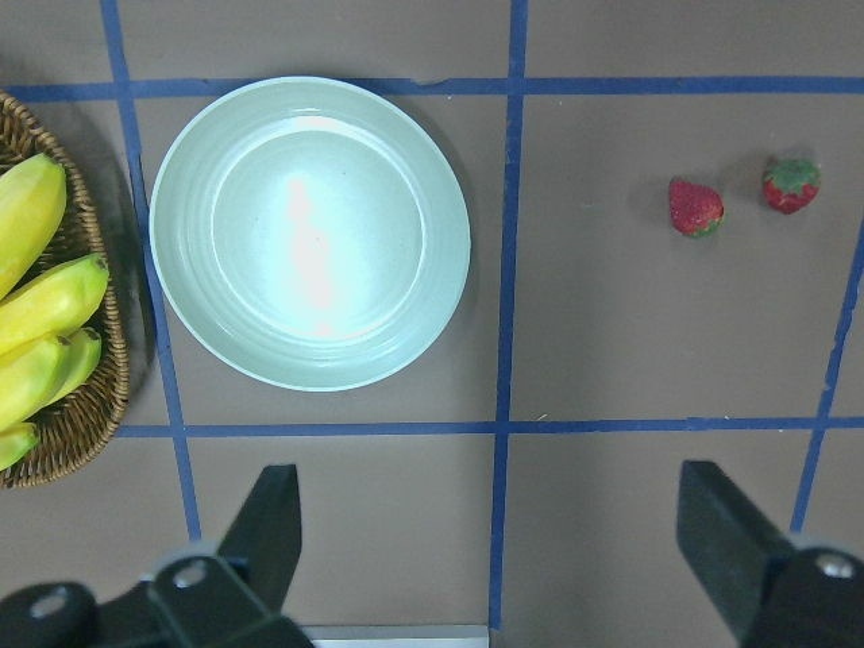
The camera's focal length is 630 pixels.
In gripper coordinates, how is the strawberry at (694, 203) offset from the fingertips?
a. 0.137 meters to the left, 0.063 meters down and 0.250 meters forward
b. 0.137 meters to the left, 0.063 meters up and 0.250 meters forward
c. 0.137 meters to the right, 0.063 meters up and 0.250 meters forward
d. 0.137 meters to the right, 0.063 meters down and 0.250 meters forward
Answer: c.
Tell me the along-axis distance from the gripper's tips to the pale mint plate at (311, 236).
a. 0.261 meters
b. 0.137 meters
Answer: a.
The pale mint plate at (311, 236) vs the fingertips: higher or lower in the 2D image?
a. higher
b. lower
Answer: a.
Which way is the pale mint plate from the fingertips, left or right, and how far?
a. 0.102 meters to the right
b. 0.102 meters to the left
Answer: b.
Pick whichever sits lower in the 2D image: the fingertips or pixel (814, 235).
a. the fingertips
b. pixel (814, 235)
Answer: a.
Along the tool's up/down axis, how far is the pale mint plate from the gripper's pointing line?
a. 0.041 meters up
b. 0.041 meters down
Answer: a.
